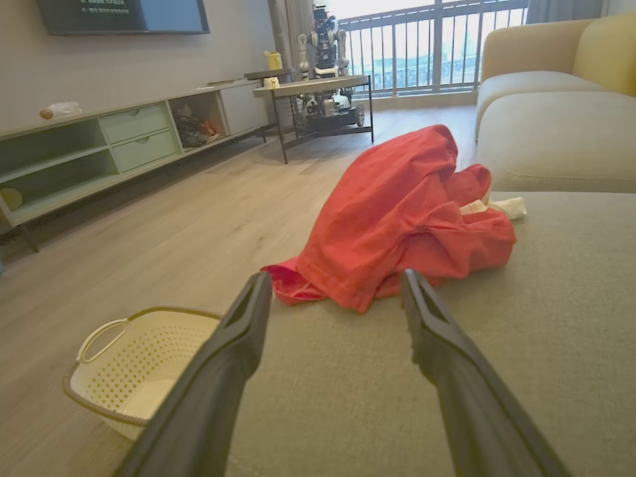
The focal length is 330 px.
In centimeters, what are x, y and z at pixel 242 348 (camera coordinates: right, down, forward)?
(-1.9, 2.7, 8.2)

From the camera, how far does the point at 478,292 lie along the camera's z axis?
0.290 meters

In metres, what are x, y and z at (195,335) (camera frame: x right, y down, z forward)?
(-0.263, 0.207, 0.712)

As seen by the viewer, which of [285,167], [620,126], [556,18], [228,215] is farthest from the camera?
[556,18]

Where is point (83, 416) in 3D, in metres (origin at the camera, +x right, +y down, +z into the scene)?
(-0.497, 0.378, 0.699)

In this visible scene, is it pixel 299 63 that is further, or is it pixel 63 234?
pixel 299 63

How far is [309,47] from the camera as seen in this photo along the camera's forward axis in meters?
2.484

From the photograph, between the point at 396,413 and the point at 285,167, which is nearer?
the point at 396,413

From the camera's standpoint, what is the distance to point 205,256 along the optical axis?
1.217 meters

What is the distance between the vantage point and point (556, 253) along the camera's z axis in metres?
0.314

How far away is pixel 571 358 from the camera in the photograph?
0.723ft

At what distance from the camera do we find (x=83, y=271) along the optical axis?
1.253m

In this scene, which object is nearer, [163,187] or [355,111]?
[163,187]

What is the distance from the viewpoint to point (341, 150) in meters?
2.151

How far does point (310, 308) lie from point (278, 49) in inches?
125.73

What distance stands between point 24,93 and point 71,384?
1586mm

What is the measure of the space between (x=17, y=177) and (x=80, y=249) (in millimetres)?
466

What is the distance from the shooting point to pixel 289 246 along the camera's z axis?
117.9cm

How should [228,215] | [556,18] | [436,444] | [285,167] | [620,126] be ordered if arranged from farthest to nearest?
[556,18] > [285,167] > [228,215] > [620,126] > [436,444]

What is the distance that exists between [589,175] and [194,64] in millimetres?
2484

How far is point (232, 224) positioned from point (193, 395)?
1.383 metres

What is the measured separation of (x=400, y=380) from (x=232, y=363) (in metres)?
0.193

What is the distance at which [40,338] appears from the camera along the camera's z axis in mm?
946
